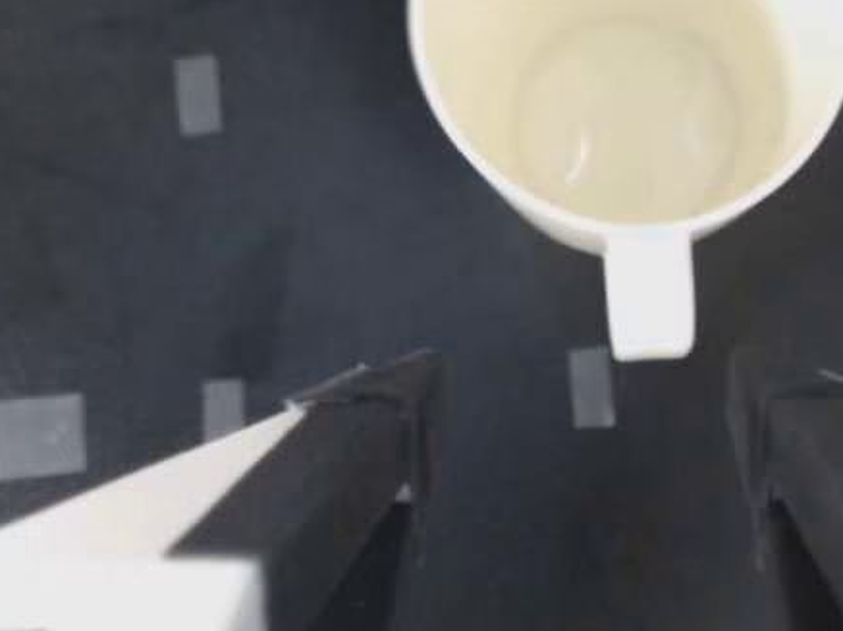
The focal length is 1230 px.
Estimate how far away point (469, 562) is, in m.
0.29
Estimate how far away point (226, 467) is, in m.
0.09
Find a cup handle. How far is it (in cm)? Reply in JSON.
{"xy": [651, 290], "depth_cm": 22.7}
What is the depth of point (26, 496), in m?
0.30
